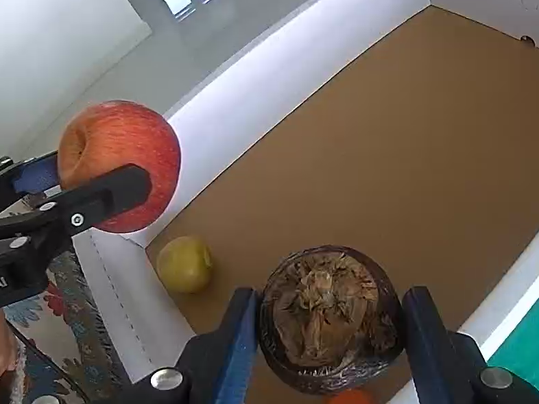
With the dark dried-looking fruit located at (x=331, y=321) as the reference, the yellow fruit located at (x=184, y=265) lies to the left in the picture.
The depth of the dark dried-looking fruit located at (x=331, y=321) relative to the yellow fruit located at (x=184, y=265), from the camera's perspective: closer.
